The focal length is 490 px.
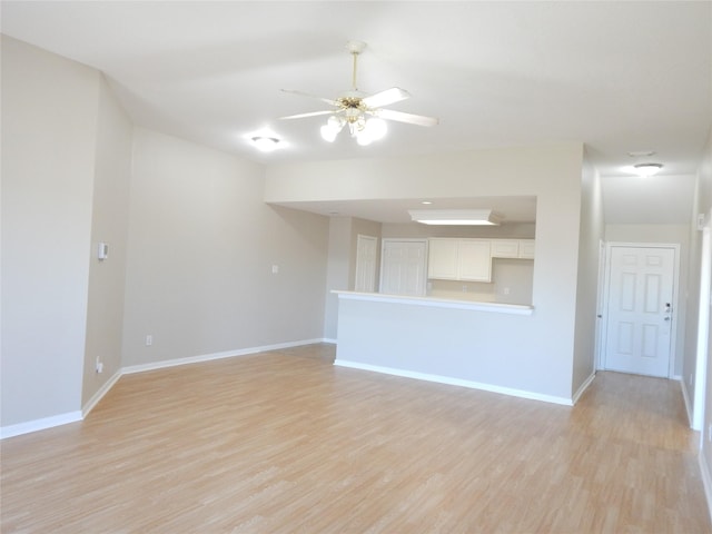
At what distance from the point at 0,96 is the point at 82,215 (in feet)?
3.02

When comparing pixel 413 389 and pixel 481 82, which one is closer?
pixel 481 82

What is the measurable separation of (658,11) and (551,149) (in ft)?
8.69

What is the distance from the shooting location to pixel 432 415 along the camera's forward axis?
443 centimetres

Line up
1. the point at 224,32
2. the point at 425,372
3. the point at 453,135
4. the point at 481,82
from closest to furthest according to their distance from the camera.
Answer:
1. the point at 224,32
2. the point at 481,82
3. the point at 453,135
4. the point at 425,372

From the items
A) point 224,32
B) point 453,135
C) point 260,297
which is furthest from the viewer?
point 260,297

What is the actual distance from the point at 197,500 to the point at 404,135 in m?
3.79

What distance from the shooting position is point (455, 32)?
2.84 meters

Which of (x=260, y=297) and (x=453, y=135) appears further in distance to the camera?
(x=260, y=297)

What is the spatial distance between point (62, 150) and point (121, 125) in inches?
46.0

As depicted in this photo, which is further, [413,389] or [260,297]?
[260,297]

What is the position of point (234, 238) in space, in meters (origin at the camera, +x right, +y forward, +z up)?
(-1.63, 6.52, 0.38)

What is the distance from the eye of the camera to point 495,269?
804 centimetres

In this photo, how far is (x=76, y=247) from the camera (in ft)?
12.0

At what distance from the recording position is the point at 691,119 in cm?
404

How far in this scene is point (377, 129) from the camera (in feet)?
10.6

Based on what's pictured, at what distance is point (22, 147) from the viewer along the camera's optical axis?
11.0ft

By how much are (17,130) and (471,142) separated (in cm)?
402

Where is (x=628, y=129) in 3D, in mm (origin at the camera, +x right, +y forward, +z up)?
(2457, 4391, 1241)

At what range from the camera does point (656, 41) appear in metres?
2.80

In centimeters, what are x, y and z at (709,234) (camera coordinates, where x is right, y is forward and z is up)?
(302, 415, 28)

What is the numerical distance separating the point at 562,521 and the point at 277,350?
517cm

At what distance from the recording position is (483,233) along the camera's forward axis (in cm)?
812
